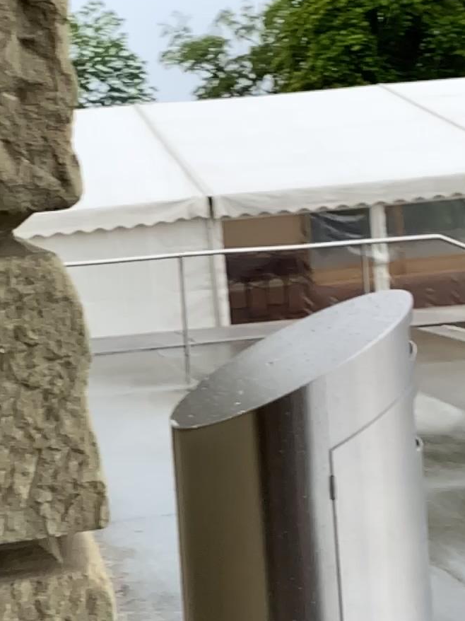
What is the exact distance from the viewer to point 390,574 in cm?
220

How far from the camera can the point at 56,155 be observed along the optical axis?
5.74 ft

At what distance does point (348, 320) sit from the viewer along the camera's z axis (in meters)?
2.27

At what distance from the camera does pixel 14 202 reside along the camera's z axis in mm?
1743

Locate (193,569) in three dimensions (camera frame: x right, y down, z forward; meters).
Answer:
(-0.08, 0.50, 2.24)

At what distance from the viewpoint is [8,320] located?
1.75 meters

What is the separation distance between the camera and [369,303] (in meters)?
2.26

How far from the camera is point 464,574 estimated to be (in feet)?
14.1

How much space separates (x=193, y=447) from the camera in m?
2.22

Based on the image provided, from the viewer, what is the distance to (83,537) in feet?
6.01
